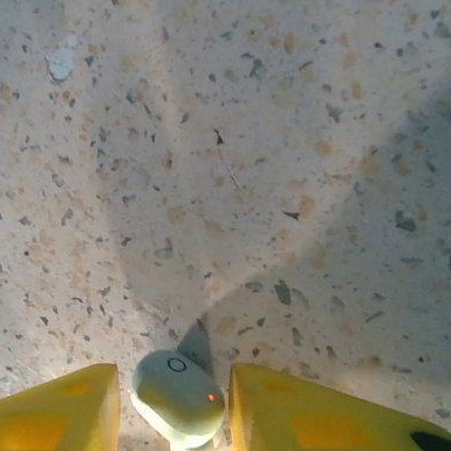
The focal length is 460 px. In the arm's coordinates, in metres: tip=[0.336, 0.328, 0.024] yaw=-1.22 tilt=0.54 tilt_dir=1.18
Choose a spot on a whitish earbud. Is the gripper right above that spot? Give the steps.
Whitish earbud: at (179, 398)
Where the gripper would land: (180, 379)
Offset right in the picture ≈ 0.000 m
Offset up in the picture ≈ -0.003 m
Picture right, in the arm's axes = (cos(yaw), sin(yaw)) = (cos(-1.22), sin(-1.22)) = (0.344, -0.939)
Picture up, in the arm's axes = (-sin(yaw), cos(yaw)) = (0.939, 0.344)
Move = offset right × picture right + offset up × picture up = 0.000 × (0.344, -0.939) + (-0.003) × (0.939, 0.344) = (-0.003, -0.001) m
New position = tip + move = (0.336, 0.328) + (-0.003, -0.001) = (0.333, 0.327) m
Distance to move = √((-0.003)² + (-0.001)²) = 0.003 m
Lined up (within 0.02 m)? 0.003 < 0.02, so yes
